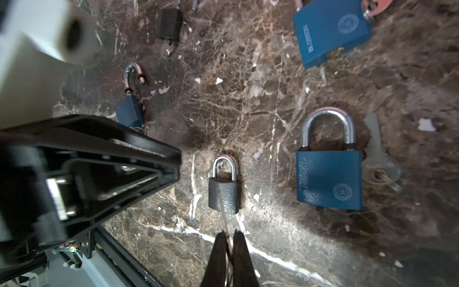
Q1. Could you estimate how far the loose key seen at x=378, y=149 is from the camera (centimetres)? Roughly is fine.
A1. 10 centimetres

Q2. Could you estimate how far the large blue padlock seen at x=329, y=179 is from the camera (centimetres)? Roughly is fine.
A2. 10 centimetres

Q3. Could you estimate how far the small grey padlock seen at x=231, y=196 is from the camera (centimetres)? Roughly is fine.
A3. 15 centimetres

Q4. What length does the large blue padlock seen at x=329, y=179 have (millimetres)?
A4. 61 millimetres

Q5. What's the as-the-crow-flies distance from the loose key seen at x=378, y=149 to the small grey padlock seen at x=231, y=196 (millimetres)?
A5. 109 millimetres

